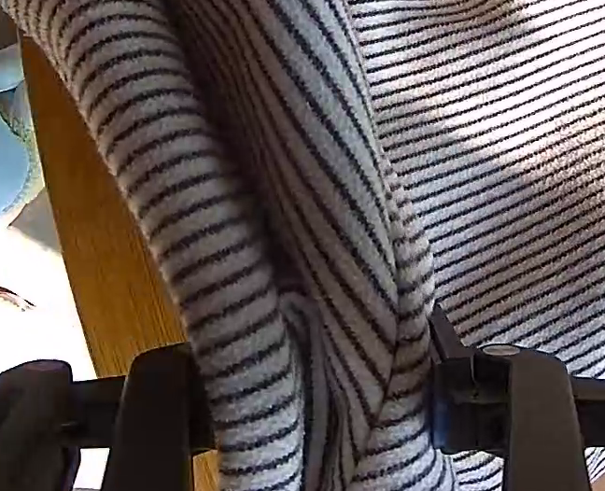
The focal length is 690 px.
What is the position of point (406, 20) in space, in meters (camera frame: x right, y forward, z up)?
(0.034, 0.216, 0.073)

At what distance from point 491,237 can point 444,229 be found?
0.01m

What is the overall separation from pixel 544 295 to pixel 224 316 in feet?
0.45

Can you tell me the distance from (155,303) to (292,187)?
0.13 m

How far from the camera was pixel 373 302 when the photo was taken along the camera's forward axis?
107mm

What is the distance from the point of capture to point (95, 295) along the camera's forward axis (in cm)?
22.9

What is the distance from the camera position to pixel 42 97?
0.748 feet

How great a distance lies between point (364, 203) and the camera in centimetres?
10.8

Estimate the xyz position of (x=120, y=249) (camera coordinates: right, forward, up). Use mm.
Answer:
(-61, 229, -2)

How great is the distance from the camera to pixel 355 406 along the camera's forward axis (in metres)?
0.10

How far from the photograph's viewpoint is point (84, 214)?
0.748 feet

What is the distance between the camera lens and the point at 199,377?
9.7 centimetres

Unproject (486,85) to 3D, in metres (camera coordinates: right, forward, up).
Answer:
(0.059, 0.214, 0.051)

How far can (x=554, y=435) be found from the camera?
0.07m

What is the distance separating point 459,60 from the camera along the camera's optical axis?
0.705 ft
